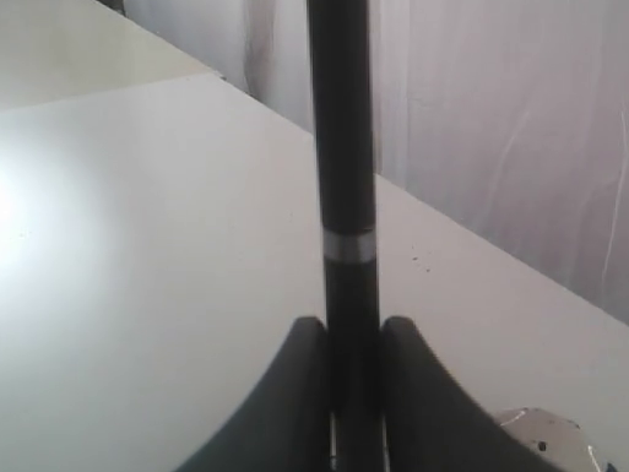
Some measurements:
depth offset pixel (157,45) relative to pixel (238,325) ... 30.8 inches
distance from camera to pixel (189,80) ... 42.6 inches
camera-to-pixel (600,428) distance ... 16.5 inches
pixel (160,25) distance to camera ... 67.1 inches
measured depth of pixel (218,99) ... 39.1 inches
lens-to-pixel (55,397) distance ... 17.6 inches
